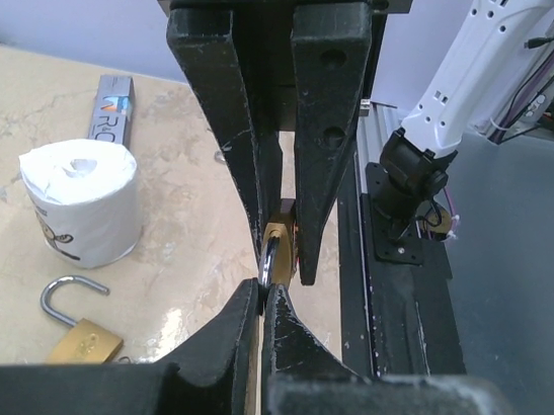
Input: Need the farther of the white roll seen at <80, 204> and the shackle seen at <267, 268> from the camera.
Output: The white roll
Input: Check whether the width of the white roll seen at <80, 204> is under 0.2 m. Reply YES or NO.
Output: YES
